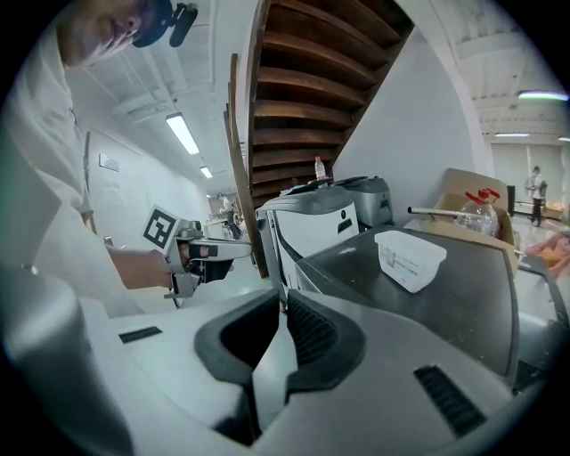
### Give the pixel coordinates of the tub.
(407, 259)

